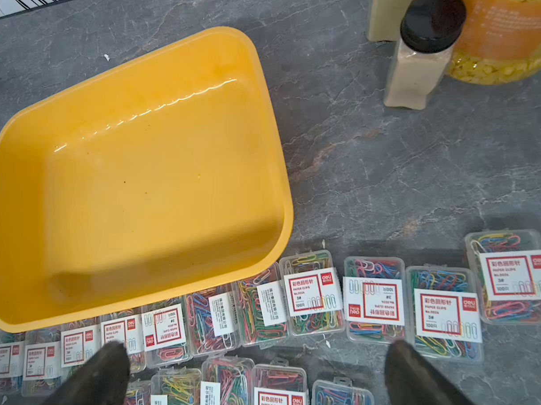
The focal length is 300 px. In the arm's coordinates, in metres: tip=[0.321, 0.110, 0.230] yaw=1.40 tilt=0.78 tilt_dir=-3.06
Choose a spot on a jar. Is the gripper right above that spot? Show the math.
Jar: at (540, 0)
Where the gripper would land: (310, 307)
Gap right in the picture ≈ 0.172 m
Gap up in the picture ≈ 0.193 m
Picture right, in the arm's axes = (cos(yaw), sin(yaw)) = (cos(1.40), sin(1.40)) = (0.170, 0.985)
Picture up, in the arm's axes = (-sin(yaw), cos(yaw)) = (-0.985, 0.170)
Move = gap right · picture right + gap up · picture up = 0.172 · (0.170, 0.985) + 0.193 · (-0.985, 0.170) = (-0.161, 0.202) m
New position = tip + move = (0.321, 0.110) + (-0.161, 0.202) = (0.160, 0.312) m
Length of the move = √((-0.161)² + 0.202²) = 0.258 m
Lined up (within 0.02 m)? 0.258 ≥ 0.02, so no
